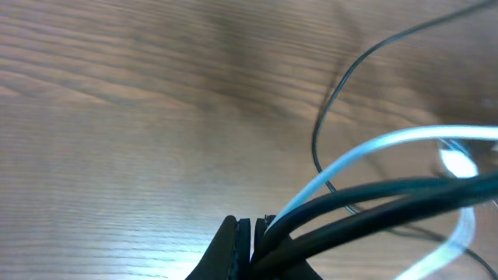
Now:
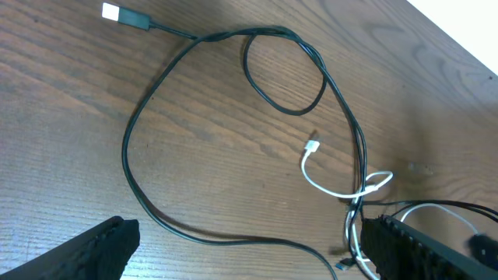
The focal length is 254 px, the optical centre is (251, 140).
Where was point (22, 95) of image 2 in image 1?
[36, 97]
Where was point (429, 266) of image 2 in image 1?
on the gripper
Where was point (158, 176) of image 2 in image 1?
[166, 153]
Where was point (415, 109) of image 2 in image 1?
[479, 31]
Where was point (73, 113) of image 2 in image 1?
[79, 105]
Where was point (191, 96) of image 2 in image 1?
[186, 69]
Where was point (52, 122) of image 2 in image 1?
[64, 116]
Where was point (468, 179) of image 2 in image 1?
out of view
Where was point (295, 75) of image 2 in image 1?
[299, 24]
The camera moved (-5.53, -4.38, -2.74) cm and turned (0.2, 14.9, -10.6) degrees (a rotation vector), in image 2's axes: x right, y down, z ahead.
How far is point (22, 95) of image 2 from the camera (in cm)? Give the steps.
Same point in image 1: (36, 97)
Lens distortion: small
With the camera's turn undone = (36, 97) rotated by (-0.2, -14.9, 10.6) degrees = (-95, 25)
Disparity in x = -95 - 22 = -117 px
Pixels from centre = -95 - 251 = -346 px
Depth = (focal length × move right - pixels from centre × move ahead) / disparity = (254 × (-5.53) - (-346) × (-2.74)) / (-117) = (-1404.62 - 948.04) / (-117) = -2352.66 / (-117) = 20.1 cm
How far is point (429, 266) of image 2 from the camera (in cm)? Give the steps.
Same point in image 1: it moves with the camera, so can't triangulate
Depth ≈ 6.6 cm
